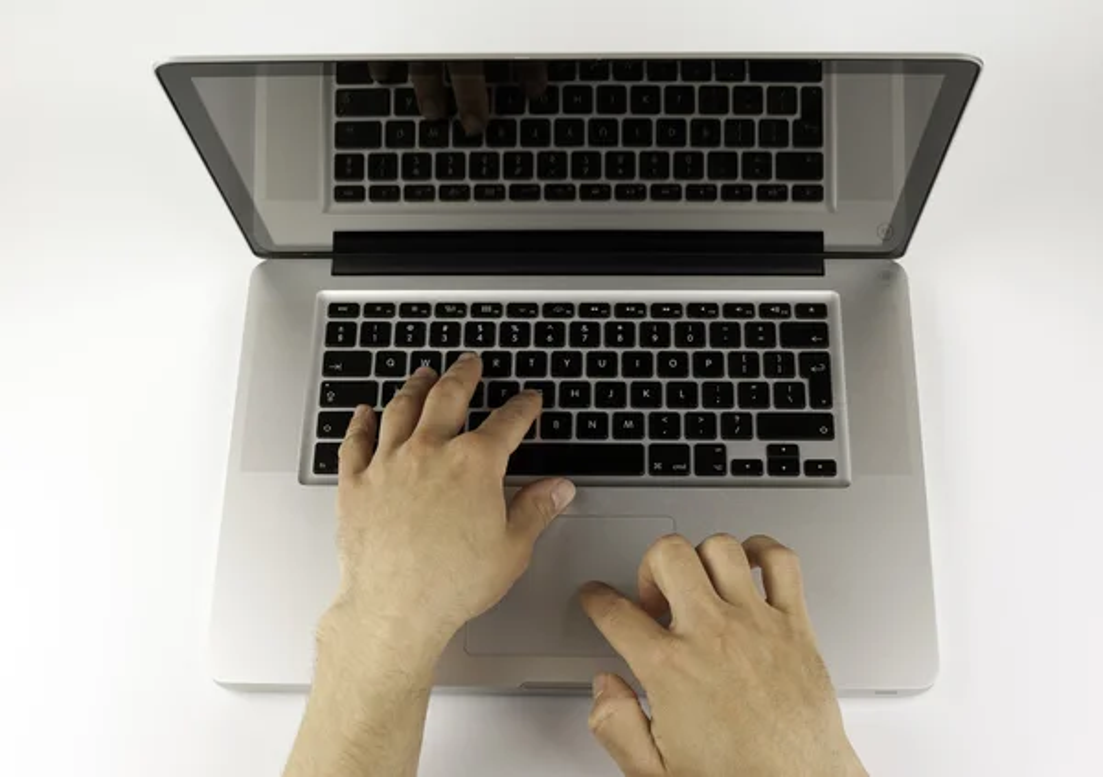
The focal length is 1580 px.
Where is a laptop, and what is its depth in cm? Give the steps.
Location: (592, 307)
Edge pixels: (250, 302), (912, 351)
Apparent span = √((912 − 250)² + (351 − 302)²) = 664 px
Physical span ≈ 34.8 cm
Depth = focal length × physical span / apparent span = 1580 × 34.8 / 664 = 82.8 cm
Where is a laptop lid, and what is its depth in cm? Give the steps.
Location: (852, 149)
Edge pixels: (201, 155), (945, 149)
Apparent span = √((945 − 201)² + (155 − 149)²) = 744 px
Physical span ≈ 38.4 cm
Depth = focal length × physical span / apparent span = 1580 × 38.4 / 744 = 81.5 cm
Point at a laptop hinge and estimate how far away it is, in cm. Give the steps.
Location: (579, 252)
Edge pixels: (333, 256), (822, 252)
Apparent span = √((822 − 333)² + (256 − 252)²) = 489 px
Physical span ≈ 26.5 cm
Depth = focal length × physical span / apparent span = 1580 × 26.5 / 489 = 85.6 cm
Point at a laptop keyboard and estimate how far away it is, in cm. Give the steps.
Location: (611, 381)
Edge pixels: (317, 362), (842, 403)
Apparent span = √((842 − 317)² + (403 − 362)²) = 527 px
Physical span ≈ 28.1 cm
Depth = focal length × physical span / apparent span = 1580 × 28.1 / 527 = 84.2 cm
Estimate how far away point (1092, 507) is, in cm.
82.0
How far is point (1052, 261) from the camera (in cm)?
86.8
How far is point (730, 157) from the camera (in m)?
0.811
